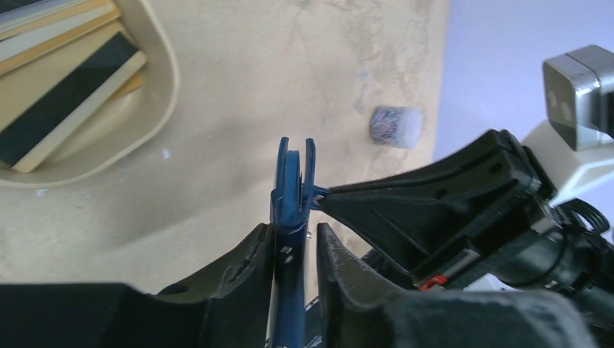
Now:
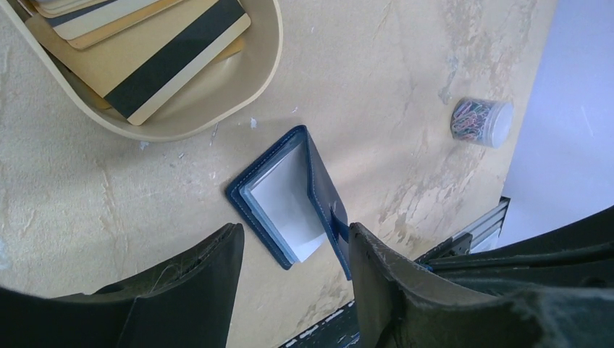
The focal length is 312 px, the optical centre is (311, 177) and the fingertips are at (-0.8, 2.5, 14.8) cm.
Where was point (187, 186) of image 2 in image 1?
[100, 226]
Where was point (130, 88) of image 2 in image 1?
[15, 135]
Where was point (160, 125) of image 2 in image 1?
[56, 169]
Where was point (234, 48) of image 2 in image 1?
[133, 85]
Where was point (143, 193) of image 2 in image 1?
[47, 241]
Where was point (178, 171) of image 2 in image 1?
[87, 212]
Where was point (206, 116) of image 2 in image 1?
[108, 153]
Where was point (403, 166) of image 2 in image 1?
[330, 176]
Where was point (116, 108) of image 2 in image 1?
[1, 157]
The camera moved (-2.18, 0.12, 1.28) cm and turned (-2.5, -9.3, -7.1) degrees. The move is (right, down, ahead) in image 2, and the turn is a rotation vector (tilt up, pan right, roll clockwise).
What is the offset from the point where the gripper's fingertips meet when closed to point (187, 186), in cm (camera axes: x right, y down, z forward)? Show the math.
Match in image 1: (100, 226)
Lens distortion: small, but there's too little parallax to triangulate reliably
Depth by eye ≈ 19.8 cm
Right of the camera = (x − centre x) × depth / focal length = (187 − 311) × 19.8 / 312 = -7.9 cm
Down from the camera = (y − centre y) × depth / focal length = (186 − 177) × 19.8 / 312 = 0.6 cm
From the fingertips = (right, down, depth) − fingertips = (-7.9, 0.6, 19.8) − (-0.8, 2.5, 14.8) = (-7.1, -1.9, 5.0) cm
Between the fingers? no
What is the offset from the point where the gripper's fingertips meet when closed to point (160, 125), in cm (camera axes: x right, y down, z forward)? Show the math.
Match in image 1: (56, 169)
Lens distortion: small, but there's too little parallax to triangulate reliably
Depth by eye ≈ 15.4 cm
Right of the camera = (x − centre x) × depth / focal length = (160 − 311) × 15.4 / 312 = -7.5 cm
Down from the camera = (y − centre y) × depth / focal length = (125 − 177) × 15.4 / 312 = -2.6 cm
From the fingertips = (right, down, depth) − fingertips = (-7.5, -2.6, 15.4) − (-0.8, 2.5, 14.8) = (-6.7, -5.1, 0.6) cm
Between the fingers? no
